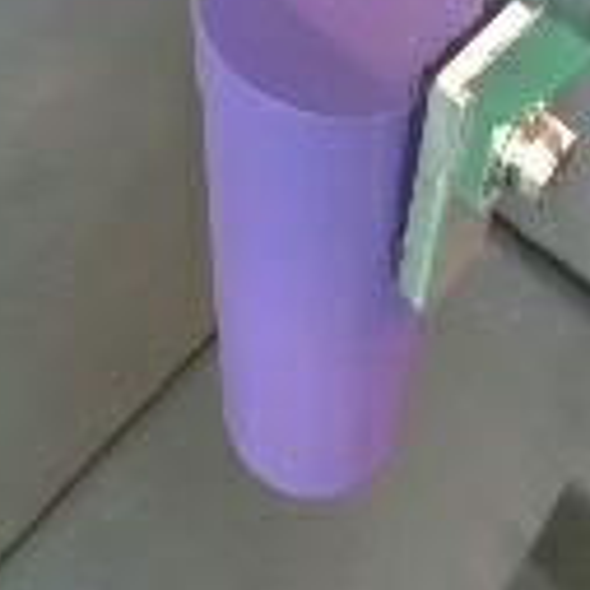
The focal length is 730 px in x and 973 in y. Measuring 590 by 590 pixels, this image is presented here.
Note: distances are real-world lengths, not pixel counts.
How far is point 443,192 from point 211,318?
0.343 m

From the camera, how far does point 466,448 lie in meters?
0.427

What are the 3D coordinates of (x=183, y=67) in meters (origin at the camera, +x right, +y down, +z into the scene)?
(-0.068, -0.104, 0.444)

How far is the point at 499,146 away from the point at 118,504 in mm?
341

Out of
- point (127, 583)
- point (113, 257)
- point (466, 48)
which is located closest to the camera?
point (466, 48)

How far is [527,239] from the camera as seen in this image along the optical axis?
19.73 inches

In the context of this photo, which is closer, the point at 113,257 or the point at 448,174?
the point at 448,174

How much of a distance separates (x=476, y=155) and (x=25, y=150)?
33.0cm

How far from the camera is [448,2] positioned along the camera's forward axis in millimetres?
140

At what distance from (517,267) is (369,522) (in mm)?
176

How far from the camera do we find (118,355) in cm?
42.4

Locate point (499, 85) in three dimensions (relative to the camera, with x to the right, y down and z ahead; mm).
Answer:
(32, -24, 114)

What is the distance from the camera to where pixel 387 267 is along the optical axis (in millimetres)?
148

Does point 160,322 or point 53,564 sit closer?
point 53,564

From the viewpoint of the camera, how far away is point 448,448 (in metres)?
0.428

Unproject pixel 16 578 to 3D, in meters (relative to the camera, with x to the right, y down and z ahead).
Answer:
(-0.151, 0.115, 0.390)

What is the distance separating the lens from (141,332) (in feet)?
1.417

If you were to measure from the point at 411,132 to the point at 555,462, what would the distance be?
33.6 cm

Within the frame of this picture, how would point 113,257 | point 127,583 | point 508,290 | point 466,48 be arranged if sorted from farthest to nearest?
point 508,290
point 113,257
point 127,583
point 466,48

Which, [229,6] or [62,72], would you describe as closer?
[229,6]

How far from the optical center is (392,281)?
15.2 cm

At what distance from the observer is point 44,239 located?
399 millimetres

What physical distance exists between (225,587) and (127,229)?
0.163 m
